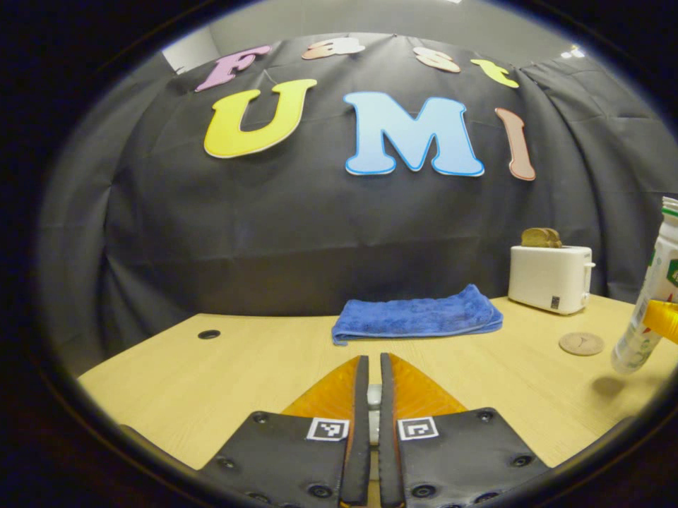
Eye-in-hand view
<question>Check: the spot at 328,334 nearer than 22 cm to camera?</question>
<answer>No</answer>
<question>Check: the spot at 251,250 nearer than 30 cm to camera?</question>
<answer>No</answer>
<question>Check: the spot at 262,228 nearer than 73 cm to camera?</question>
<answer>Yes</answer>
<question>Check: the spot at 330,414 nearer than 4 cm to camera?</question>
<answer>No</answer>
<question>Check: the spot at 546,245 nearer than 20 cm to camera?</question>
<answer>No</answer>
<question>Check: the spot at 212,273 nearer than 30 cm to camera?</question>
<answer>No</answer>
